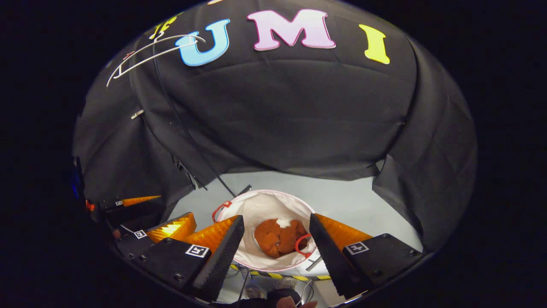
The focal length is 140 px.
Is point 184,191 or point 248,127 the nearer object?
point 248,127

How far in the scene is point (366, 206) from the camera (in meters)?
0.874

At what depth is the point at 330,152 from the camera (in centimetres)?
89.3

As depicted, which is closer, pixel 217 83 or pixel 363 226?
pixel 217 83

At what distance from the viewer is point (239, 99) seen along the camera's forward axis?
0.607 m

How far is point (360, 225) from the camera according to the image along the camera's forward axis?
2.563 feet

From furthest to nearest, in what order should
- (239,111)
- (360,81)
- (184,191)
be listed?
(184,191) → (239,111) → (360,81)

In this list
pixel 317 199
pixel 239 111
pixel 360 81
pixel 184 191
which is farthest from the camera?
pixel 184 191

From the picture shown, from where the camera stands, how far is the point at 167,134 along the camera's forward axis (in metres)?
0.754

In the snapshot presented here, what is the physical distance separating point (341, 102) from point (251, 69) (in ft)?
1.541

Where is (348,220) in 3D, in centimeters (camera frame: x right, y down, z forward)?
(57.0, 54.8, 84.2)

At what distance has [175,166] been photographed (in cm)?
101.2

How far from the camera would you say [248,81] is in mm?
530

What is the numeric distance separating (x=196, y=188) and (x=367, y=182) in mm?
1746

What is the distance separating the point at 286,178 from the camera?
1177 millimetres

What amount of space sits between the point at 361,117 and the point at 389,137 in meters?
0.365

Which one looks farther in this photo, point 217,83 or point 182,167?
point 182,167

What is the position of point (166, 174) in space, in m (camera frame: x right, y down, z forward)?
(-1.052, 0.185, 1.015)

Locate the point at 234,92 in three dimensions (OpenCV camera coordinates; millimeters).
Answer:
(-192, -358, 578)

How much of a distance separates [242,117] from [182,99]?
0.404m

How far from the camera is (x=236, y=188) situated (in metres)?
1.192

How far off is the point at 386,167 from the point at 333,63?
95.4 cm

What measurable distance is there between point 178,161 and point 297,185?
107.2 centimetres
